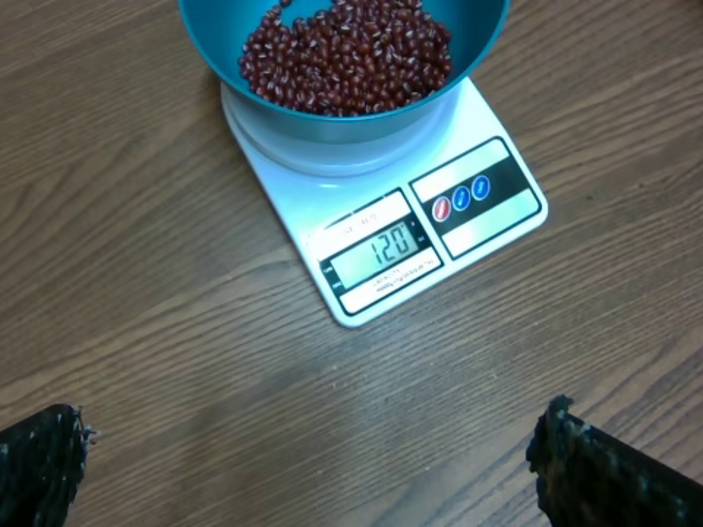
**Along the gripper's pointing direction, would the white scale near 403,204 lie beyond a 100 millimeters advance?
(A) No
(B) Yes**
B

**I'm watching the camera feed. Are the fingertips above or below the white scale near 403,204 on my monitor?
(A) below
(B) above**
A

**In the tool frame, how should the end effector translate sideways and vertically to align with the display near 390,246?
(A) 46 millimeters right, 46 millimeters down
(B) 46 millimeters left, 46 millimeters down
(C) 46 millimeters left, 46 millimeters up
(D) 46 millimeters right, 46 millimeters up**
A

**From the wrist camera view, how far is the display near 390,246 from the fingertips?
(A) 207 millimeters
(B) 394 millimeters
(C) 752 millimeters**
A

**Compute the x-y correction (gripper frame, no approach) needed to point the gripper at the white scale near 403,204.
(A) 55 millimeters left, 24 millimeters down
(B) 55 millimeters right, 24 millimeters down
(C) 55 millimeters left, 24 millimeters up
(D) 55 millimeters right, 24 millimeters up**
B

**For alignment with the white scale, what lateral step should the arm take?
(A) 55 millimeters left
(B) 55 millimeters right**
B

